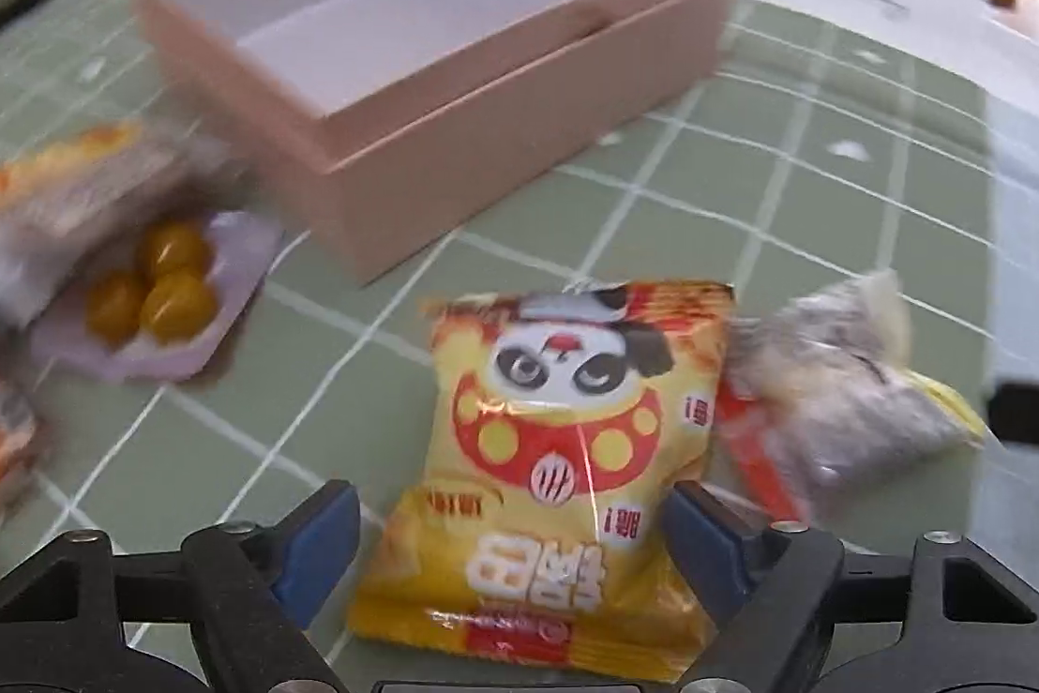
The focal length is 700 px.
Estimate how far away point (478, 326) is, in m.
0.161
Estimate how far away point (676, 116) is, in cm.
27.5
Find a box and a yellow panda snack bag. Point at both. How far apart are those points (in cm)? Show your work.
Box: pixel (403, 40), depth ≈ 32.1 cm
Yellow panda snack bag: pixel (576, 405), depth ≈ 15.0 cm
Difference across the image ≈ 16.9 cm
Depth difference = 32.1 - 15.0 = 17.1 cm
Total distance = sqrt(difference across the image^2 + depth difference^2) = sqrt(16.9^2 + 17.1^2) = 24.0 cm
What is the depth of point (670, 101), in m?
0.282
